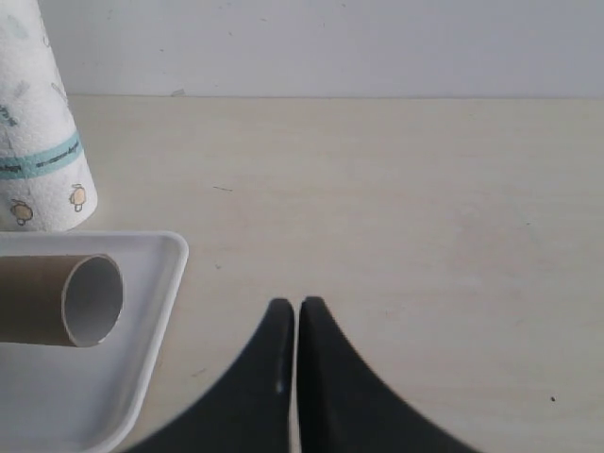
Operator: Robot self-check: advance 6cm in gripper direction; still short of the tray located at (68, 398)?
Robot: yes
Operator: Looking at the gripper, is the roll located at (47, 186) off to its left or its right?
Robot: left
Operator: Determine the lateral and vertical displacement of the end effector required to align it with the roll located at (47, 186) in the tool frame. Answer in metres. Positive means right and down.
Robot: (-0.210, 0.050)
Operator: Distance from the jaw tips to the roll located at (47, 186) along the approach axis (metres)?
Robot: 0.279
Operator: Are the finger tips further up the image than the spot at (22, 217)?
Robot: no
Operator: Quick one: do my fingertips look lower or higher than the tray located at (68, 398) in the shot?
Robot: higher
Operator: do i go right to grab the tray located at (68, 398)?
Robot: no
